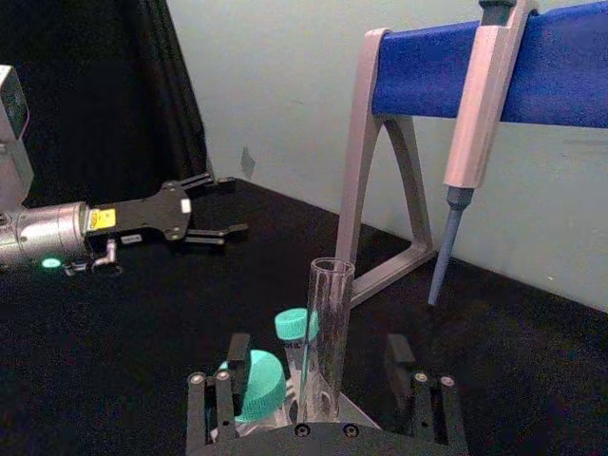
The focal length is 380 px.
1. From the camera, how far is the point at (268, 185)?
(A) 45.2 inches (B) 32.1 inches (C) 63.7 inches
(B)
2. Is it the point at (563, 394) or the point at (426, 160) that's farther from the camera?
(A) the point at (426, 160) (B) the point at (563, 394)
(A)
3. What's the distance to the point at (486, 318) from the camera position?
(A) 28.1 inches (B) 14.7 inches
(B)
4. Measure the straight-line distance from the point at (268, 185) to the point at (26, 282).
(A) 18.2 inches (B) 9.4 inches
(A)
